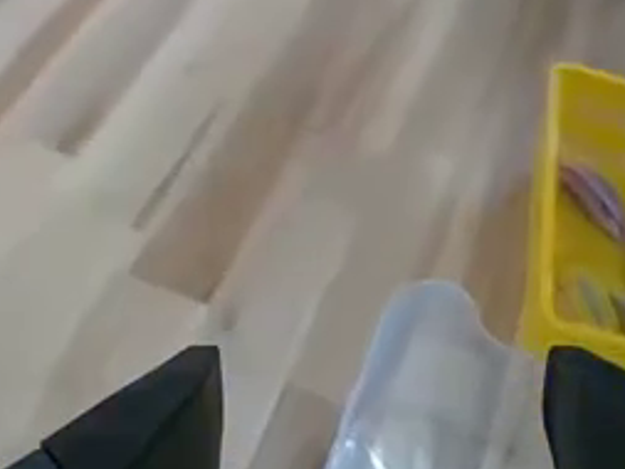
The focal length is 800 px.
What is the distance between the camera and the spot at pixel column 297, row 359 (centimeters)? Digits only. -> 34.3
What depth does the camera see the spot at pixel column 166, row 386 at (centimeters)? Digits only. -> 9.1
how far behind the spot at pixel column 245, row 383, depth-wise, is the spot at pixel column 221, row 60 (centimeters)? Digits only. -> 10.2
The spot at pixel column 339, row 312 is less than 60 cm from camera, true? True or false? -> true
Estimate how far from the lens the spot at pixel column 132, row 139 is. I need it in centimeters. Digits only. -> 39.6
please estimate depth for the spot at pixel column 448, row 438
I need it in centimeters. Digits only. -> 33.3
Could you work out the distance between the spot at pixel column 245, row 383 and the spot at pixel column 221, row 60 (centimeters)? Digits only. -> 18.8
